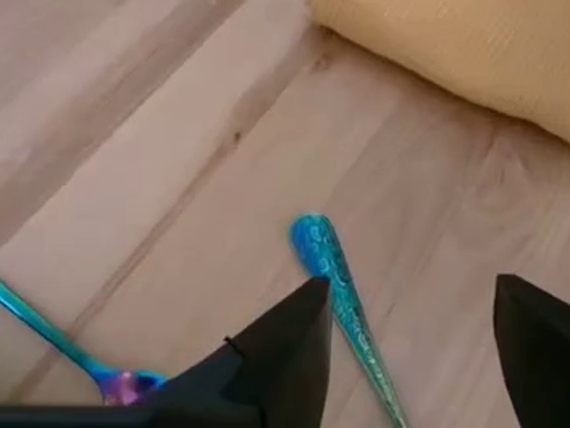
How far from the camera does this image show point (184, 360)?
190 mm

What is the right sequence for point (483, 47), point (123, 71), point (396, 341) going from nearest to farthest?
point (396, 341)
point (483, 47)
point (123, 71)

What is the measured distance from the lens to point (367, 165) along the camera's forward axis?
0.722ft

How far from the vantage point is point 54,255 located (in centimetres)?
20.9

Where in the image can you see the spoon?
(339,289)

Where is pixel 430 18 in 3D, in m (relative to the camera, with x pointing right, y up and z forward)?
(0.066, 0.088, 0.228)

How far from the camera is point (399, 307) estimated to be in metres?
0.193

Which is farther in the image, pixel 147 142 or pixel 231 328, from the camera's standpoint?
pixel 147 142

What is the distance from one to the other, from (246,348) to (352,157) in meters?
0.158

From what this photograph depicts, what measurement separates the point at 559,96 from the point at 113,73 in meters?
0.197

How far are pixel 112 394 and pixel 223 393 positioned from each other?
0.139 metres

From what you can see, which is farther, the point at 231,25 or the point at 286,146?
the point at 231,25

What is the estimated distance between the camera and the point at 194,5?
262 mm

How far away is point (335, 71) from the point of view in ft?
0.795

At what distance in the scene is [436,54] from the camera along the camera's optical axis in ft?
0.734

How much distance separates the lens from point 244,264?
8.02 inches

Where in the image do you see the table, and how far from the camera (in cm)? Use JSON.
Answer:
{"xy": [133, 157], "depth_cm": 22.6}

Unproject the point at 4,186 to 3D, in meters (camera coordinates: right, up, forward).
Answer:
(-0.109, 0.011, 0.223)

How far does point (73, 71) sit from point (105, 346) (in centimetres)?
12.5
